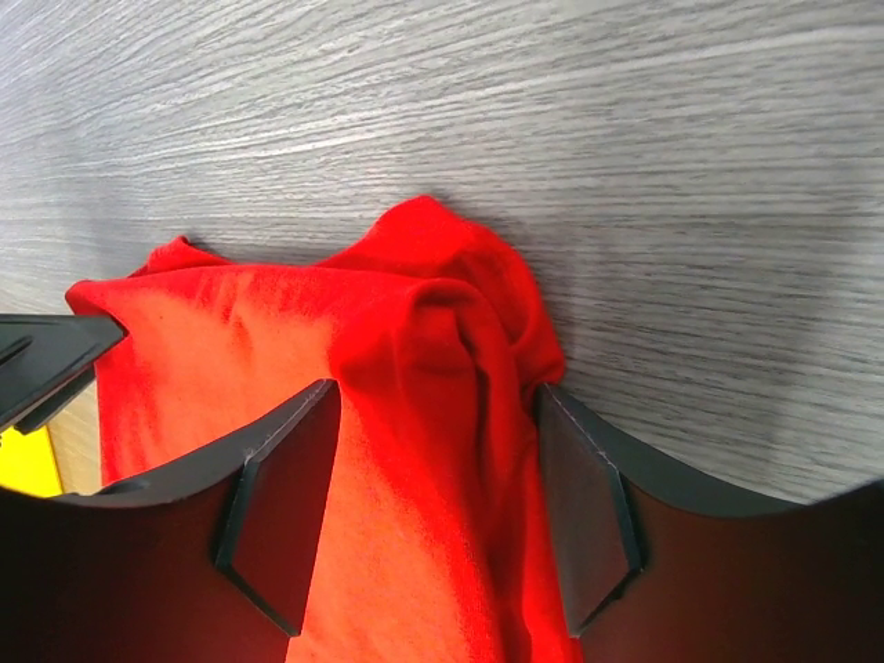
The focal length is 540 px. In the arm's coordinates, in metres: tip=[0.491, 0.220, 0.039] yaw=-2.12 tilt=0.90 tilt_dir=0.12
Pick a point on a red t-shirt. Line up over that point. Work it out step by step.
Red t-shirt: at (428, 346)
Where the gripper would land: (434, 396)
Error right in the image ≈ 0.006 m
Error up in the image ≈ 0.017 m
Image right, in the arm's axes = (cos(yaw), sin(yaw)) = (cos(-2.12), sin(-2.12)) = (-0.522, -0.853)
Image up, in the arm's axes = (-sin(yaw), cos(yaw)) = (0.853, -0.522)
Move = error right × image right + error up × image up = 0.006 × (-0.522, -0.853) + 0.017 × (0.853, -0.522) = (0.011, -0.014) m
Target = tip + move = (0.491, 0.220) + (0.011, -0.014) = (0.502, 0.206) m
Distance to move = √(0.011² + (-0.014)²) = 0.018 m
Lined up before the move (within 0.02 m)? 0.018 < 0.02, so yes
